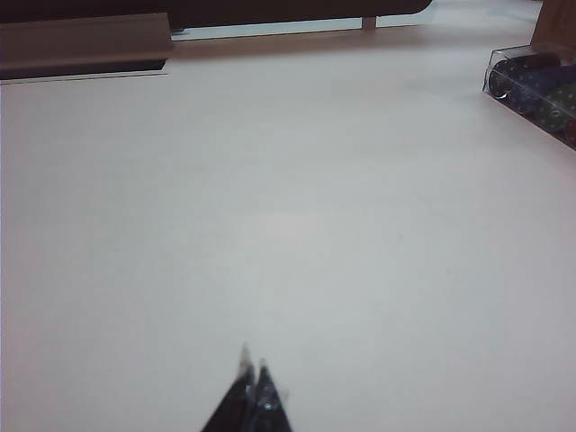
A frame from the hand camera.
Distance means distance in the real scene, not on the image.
Please compute the straight-line distance between pixel (236, 32) and pixel (229, 295).
Answer: around 58.7 cm
How far back from the lens is pixel (236, 32)?
Answer: around 71.2 cm
how far is pixel (213, 354) from pixel (94, 330) in real life
Answer: around 7.5 cm
What distance separates pixel (437, 148) from pixel (303, 237)?
Answer: around 17.5 cm
What's the depth to pixel (213, 354)?
Answer: around 22.6 cm
